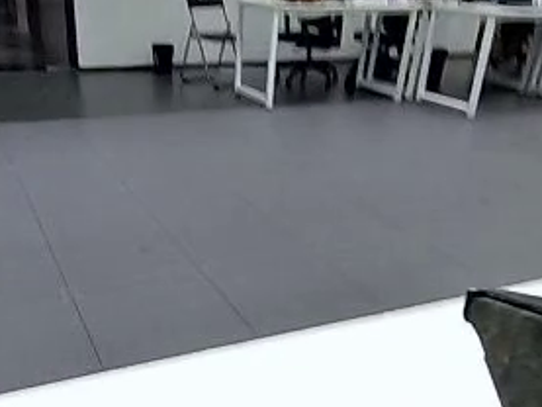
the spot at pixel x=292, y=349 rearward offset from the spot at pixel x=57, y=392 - 0.083 metres
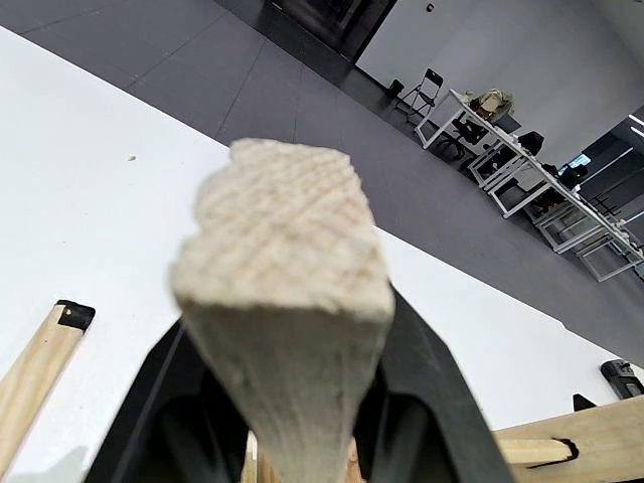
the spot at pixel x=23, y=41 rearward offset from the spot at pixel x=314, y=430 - 0.280 metres
